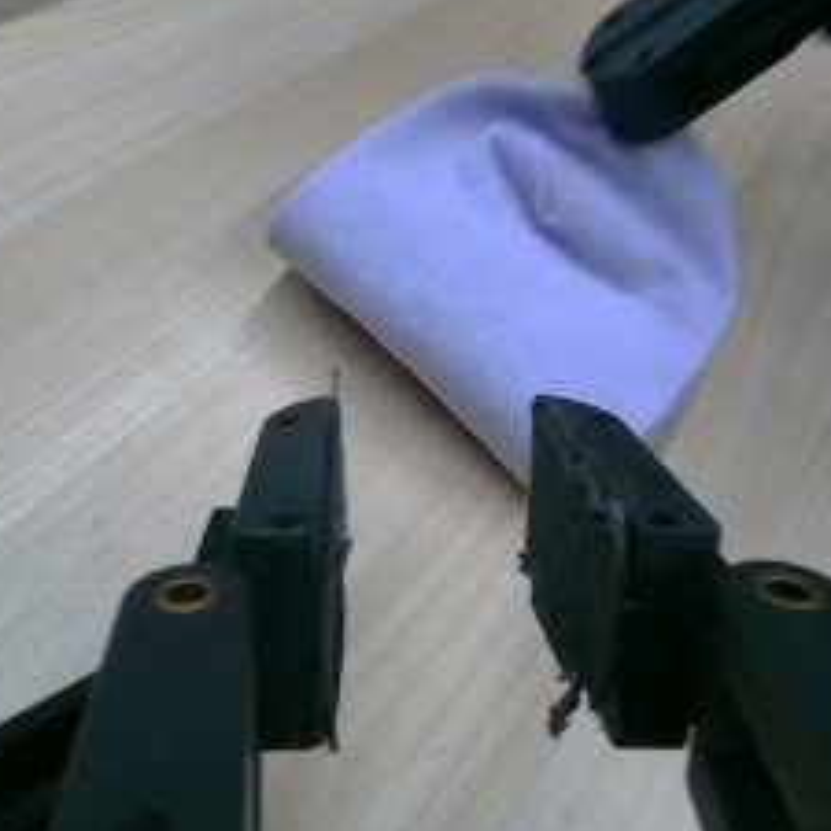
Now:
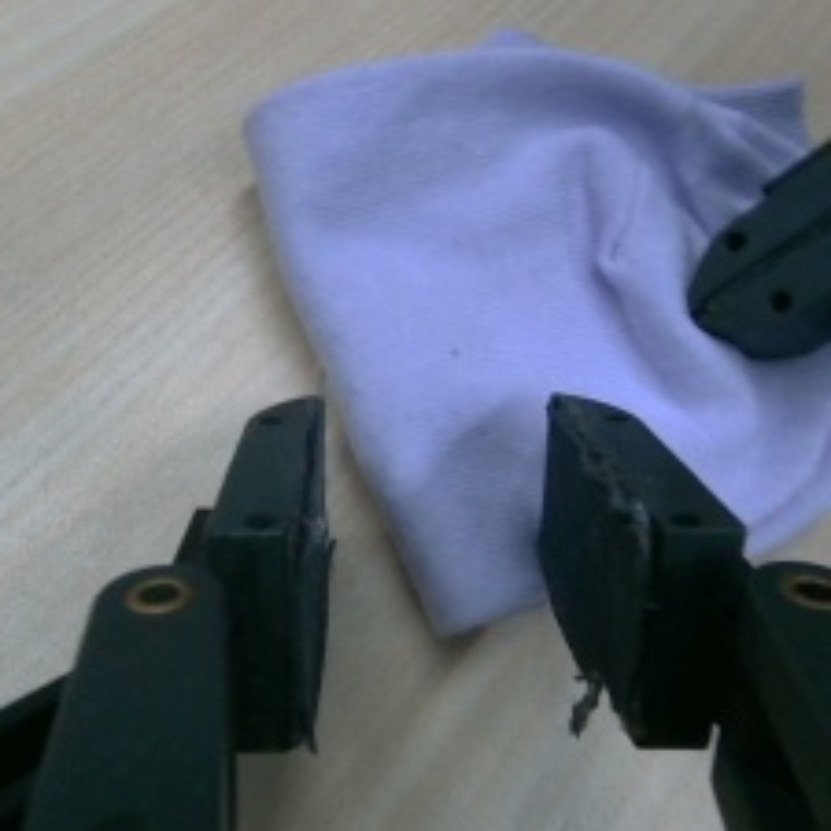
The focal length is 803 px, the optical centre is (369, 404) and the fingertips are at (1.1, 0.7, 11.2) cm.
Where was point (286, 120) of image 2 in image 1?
[300, 219]
